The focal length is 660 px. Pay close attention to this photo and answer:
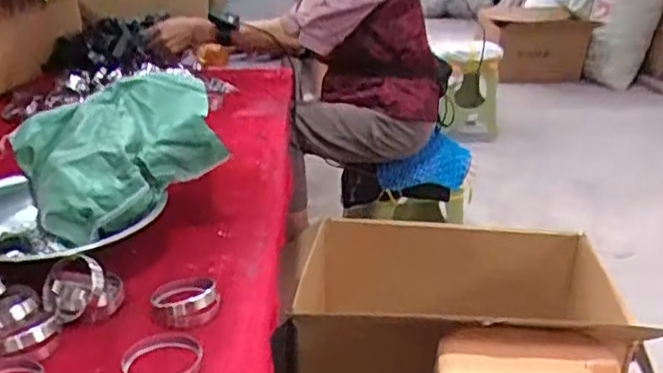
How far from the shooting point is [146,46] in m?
1.468

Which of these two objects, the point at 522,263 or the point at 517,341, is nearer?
the point at 517,341

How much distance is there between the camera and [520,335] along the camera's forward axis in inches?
42.51

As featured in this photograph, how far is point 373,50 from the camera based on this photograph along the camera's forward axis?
1.373m

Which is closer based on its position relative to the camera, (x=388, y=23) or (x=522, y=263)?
(x=388, y=23)

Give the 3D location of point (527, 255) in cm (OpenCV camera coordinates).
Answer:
(47.9, 16.8, 160.4)

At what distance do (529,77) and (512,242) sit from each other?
1171mm

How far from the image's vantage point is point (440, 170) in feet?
5.067

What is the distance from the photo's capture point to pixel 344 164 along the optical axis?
152.2 cm

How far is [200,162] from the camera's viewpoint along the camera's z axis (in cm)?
82.8

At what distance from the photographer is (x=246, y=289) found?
2.319 ft

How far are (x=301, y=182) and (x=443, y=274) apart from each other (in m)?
0.466

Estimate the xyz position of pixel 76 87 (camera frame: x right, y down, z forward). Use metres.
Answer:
(-0.487, -0.188, 1.266)

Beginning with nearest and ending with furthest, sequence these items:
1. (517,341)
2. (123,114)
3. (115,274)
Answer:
1. (115,274)
2. (123,114)
3. (517,341)

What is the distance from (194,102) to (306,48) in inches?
19.97

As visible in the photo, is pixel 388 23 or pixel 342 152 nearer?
pixel 388 23

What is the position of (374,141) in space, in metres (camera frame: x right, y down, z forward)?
(0.094, -0.097, 1.433)

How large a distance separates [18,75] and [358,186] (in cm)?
76.8

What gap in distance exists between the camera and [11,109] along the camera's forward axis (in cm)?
123.2

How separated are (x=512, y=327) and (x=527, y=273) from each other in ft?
2.044

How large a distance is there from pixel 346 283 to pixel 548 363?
755 millimetres

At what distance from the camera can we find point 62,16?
5.549ft

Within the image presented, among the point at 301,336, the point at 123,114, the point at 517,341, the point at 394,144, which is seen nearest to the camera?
the point at 123,114
